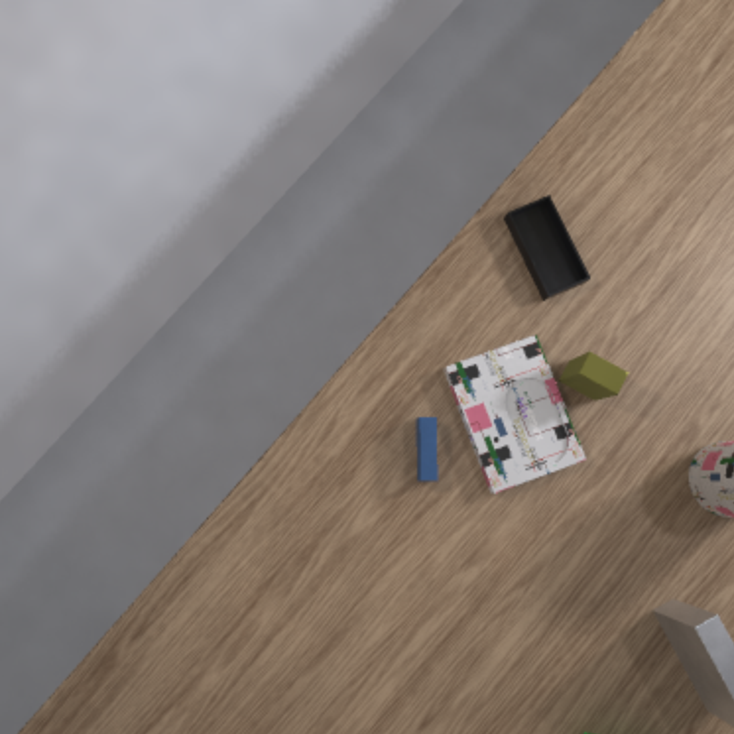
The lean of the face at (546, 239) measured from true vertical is 89°.
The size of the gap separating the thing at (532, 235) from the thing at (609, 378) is 6.7 centimetres.
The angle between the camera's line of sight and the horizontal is 81°.
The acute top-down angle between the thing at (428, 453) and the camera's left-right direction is 90°.
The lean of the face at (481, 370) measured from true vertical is 90°.
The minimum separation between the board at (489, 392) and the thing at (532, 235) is 4.0 centimetres.
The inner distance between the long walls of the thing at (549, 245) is 4.3 centimetres.
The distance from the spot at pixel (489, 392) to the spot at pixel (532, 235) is 17.5 centimetres.
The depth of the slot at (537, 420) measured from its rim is 0.3 centimetres.
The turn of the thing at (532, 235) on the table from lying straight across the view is 66°.
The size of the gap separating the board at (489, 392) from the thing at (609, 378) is 0.8 centimetres.
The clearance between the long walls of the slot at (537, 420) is 4.9 centimetres.
